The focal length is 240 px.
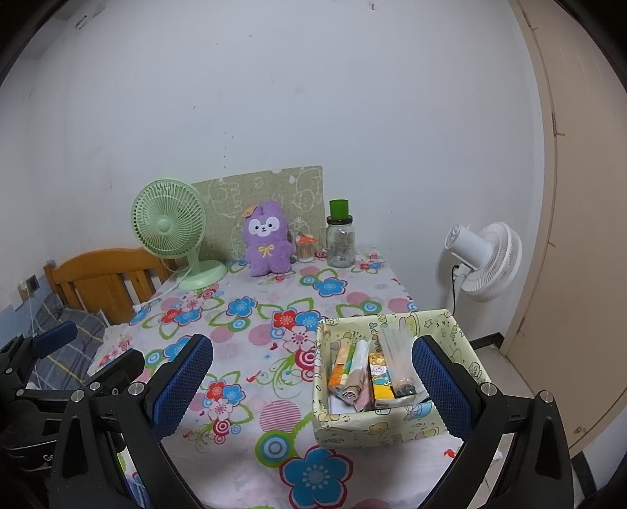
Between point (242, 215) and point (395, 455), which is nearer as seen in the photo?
point (395, 455)

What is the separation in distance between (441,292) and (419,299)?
114mm

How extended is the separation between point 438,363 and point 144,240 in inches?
26.89

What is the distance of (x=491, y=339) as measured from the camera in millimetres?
1128

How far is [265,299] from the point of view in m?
0.572

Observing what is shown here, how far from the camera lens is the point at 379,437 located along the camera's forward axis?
0.677 ft

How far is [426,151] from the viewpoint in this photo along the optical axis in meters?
0.682

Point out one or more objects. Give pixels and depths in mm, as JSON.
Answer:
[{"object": "purple plush toy", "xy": [267, 239], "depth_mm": 667}, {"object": "white fan", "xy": [486, 260], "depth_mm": 639}, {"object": "green lid", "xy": [339, 209], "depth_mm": 627}, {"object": "flowered table", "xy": [251, 325], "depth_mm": 485}, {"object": "green desk fan", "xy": [173, 231], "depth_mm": 528}, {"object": "pale yellow fabric box", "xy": [392, 425], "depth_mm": 188}]

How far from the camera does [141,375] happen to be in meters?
0.346

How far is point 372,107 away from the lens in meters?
0.620

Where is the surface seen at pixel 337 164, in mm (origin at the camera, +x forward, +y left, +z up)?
(700, -81, 325)

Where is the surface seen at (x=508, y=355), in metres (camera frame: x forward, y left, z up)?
(1.008, -1.166, -0.517)

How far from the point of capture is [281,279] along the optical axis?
65.7cm

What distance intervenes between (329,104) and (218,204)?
1.566ft

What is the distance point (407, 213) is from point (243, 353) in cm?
67.9

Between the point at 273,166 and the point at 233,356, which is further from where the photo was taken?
the point at 273,166

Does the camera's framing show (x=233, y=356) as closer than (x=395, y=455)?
No

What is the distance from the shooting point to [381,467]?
0.673 ft
